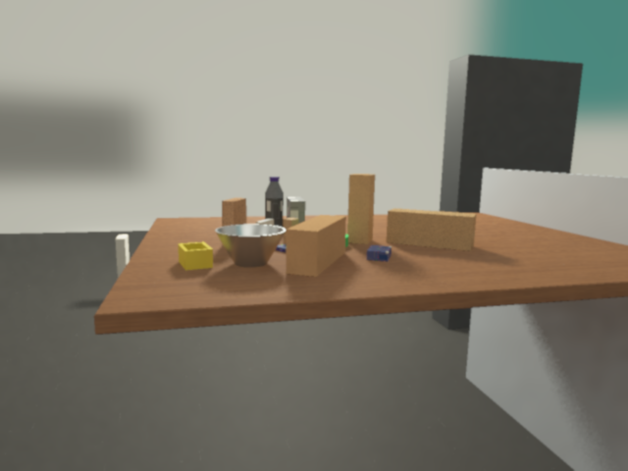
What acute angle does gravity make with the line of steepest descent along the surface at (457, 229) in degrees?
0
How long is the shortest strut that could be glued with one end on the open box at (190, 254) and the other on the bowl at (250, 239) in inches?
0.9
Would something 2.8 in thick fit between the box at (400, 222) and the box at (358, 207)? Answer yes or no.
no
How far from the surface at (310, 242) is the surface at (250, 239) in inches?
4.5
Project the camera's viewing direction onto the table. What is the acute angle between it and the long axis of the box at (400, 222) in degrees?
65
